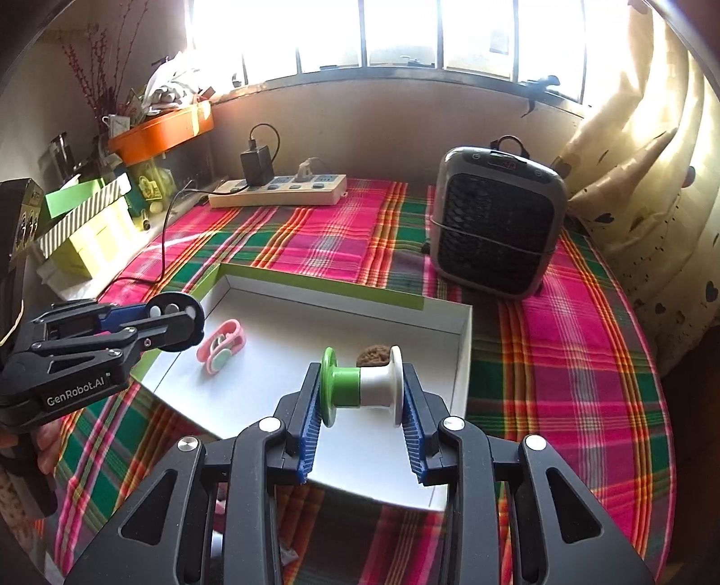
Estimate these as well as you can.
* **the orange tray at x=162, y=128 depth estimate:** 35.9 centimetres
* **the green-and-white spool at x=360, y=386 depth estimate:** 10.1 centimetres
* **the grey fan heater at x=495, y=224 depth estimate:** 20.2 centimetres
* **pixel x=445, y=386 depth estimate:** 18.9 centimetres
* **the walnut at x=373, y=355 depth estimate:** 18.6 centimetres
